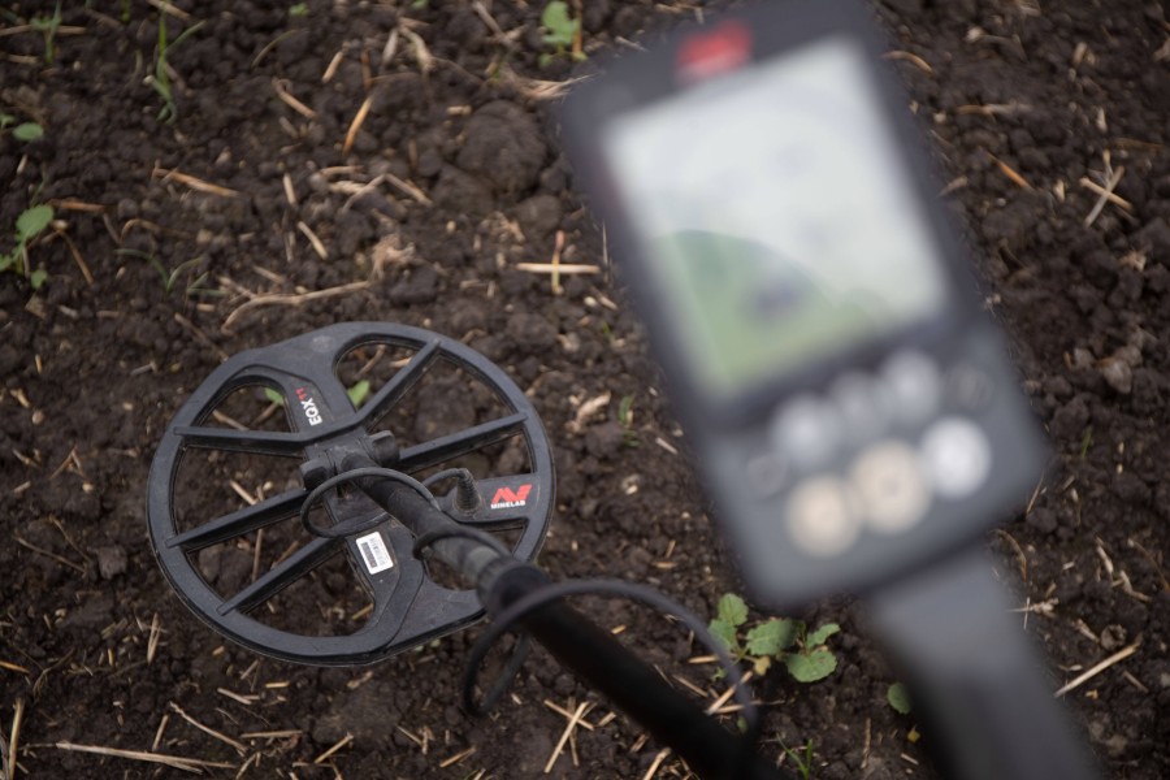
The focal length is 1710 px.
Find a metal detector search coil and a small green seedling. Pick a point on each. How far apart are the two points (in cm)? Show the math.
Metal detector search coil: pixel (346, 510), depth ≈ 108.5 cm
Small green seedling: pixel (775, 641), depth ≈ 117.3 cm
Gap across the image ≈ 29.9 cm
Depth gap = 117.3 − 108.5 = 8.8 cm
Straight-line distance = √(gap across the image² + depth gap²) = √(29.9² + 8.8²) = 31.2 cm
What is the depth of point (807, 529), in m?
0.943
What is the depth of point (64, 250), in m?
1.301
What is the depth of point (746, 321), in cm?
95.2
